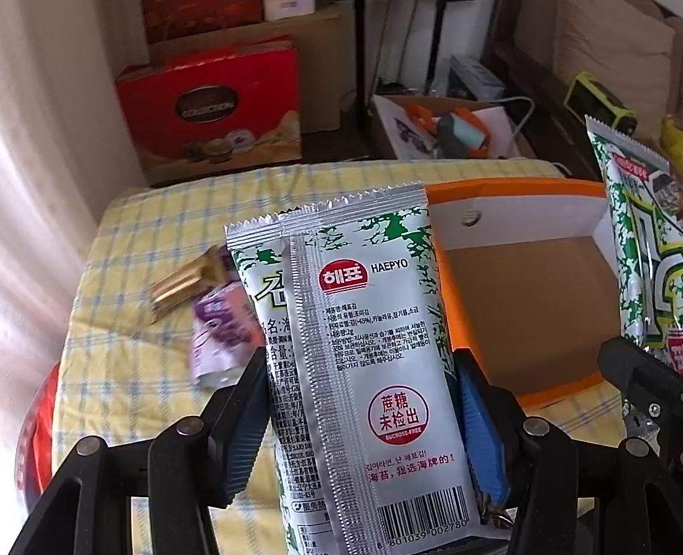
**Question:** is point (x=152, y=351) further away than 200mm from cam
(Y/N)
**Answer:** Y

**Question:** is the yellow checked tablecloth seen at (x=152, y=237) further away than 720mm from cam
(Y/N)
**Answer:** N

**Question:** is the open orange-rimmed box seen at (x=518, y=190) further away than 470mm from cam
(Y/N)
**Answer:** N

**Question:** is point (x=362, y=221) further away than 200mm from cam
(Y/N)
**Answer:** N

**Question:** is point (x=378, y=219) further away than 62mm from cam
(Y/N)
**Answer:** Y

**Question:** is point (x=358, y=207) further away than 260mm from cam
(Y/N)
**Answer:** N

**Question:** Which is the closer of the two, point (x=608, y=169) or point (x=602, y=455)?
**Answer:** point (x=602, y=455)

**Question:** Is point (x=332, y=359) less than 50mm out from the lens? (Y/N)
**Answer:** N

